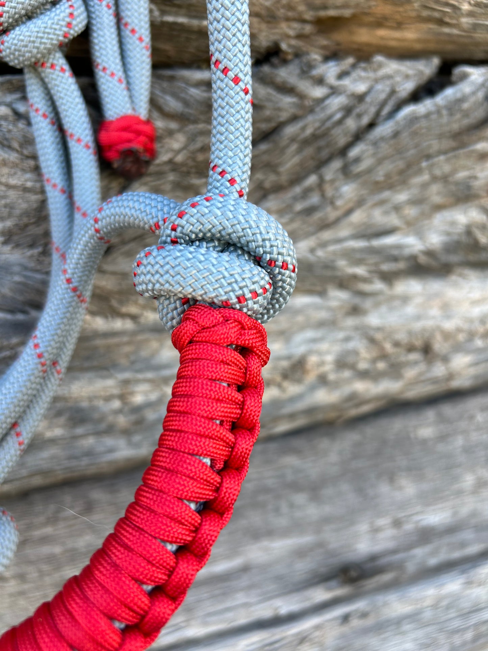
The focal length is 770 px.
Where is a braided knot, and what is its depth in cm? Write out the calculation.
Location: (217, 259)
Edge pixels: (134, 265), (294, 256)
Apparent span = √((294 - 134)² + (265 - 256)²) = 160 px
Physical span ≈ 2.6 cm
Depth = focal length · physical span / apparent span = 770 · 2.6 / 160 = 12.5 cm
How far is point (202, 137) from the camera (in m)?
0.161
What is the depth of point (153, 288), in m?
0.124
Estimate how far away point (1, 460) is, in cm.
14.5
